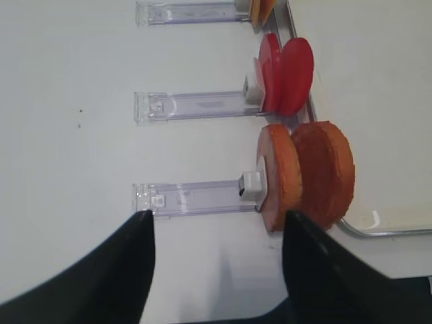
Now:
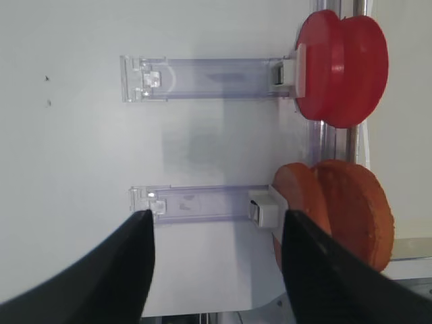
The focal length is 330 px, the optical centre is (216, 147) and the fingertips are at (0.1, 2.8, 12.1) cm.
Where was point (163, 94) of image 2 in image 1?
[164, 116]
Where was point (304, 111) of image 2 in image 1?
[265, 106]
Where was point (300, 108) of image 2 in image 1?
[264, 106]
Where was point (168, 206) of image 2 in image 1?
[167, 201]
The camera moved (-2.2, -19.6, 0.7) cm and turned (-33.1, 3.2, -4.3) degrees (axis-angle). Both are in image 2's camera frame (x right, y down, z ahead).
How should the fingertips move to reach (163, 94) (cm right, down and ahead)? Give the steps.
In image 1: (164, 116)
Lens distortion: small
Corrected for the turn = (164, 116) rotated by (33.1, -3.2, 4.3) degrees = (139, -124)
Disparity in y = -124 − 94 = -218 px
Pixels from centre = -124 − 147 = -271 px
Depth = (focal length × move down − pixels from centre × move ahead) ÷ disparity = (330 × (-19.6) − (-271) × 0.7) ÷ (-218) = (-6468 − (-189.7)) ÷ (-218) = -6278.3 ÷ (-218) = 28.8 cm
Right of the camera = (x − centre x) × depth ÷ focal length = (163 − 216) × 28.8 ÷ 330 = -4.6 cm
Down from the camera = (y − centre y) × depth ÷ focal length = (94 − 147) × 28.8 ÷ 330 = -4.6 cm
From the fingertips = (right, down, depth) − fingertips = (-4.6, -4.6, 28.8) − (0.1, 2.8, 12.1) = (-4.7, -7.4, 16.7) cm
Between the fingers? no
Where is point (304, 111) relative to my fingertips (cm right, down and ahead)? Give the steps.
In image 1: (265, 106)
Lens distortion: small
Corrected for the turn = (265, 106) rotated by (33.1, -3.2, 4.3) degrees = (270, -125)
Disparity in y = -125 − 111 = -236 px
Pixels from centre = -125 − 147 = -272 px
Depth = (focal length × move down − pixels from centre × move ahead) ÷ disparity = (330 × (-19.6) − (-272) × 0.7) ÷ (-236) = (-6468 − (-190.4)) ÷ (-236) = -6277.6 ÷ (-236) = 26.6 cm
Right of the camera = (x − centre x) × depth ÷ focal length = (304 − 216) × 26.6 ÷ 330 = 7.1 cm
Down from the camera = (y − centre y) × depth ÷ focal length = (111 − 147) × 26.6 ÷ 330 = -2.9 cm
From the fingertips = (right, down, depth) − fingertips = (7.1, -2.9, 26.6) − (0.1, 2.8, 12.1) = (7.0, -5.7, 14.5) cm
Between the fingers? no
